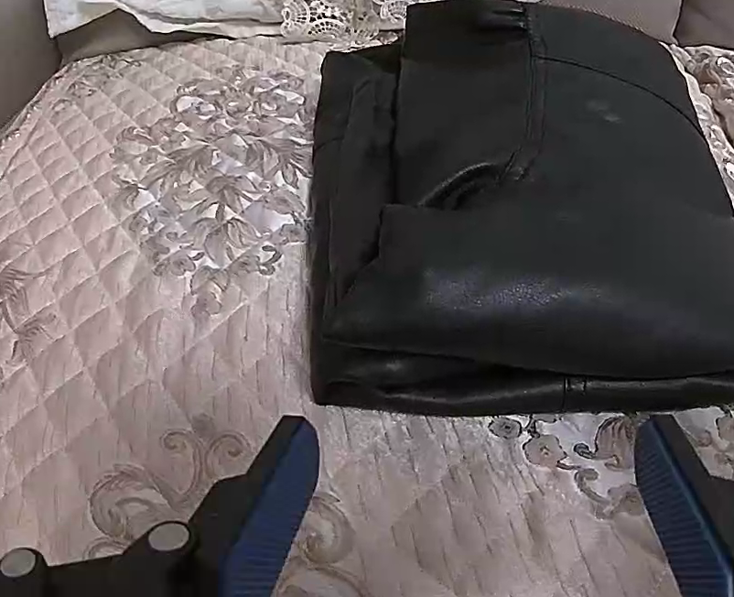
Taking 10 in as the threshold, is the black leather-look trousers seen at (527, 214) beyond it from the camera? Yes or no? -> No
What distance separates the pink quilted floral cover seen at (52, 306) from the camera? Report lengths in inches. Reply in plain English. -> The distance from the camera to the pink quilted floral cover seen at (52, 306) is 11 in.
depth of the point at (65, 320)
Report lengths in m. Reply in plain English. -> Seen from the camera, the point at (65, 320) lies at a depth of 0.27 m.
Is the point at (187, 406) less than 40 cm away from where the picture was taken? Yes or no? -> Yes
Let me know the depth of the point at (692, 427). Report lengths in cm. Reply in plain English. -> The point at (692, 427) lies at roughly 21 cm from the camera.
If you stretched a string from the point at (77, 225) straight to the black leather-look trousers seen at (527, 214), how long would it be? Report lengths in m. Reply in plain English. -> As the crow flies, the point at (77, 225) to the black leather-look trousers seen at (527, 214) is 0.28 m.
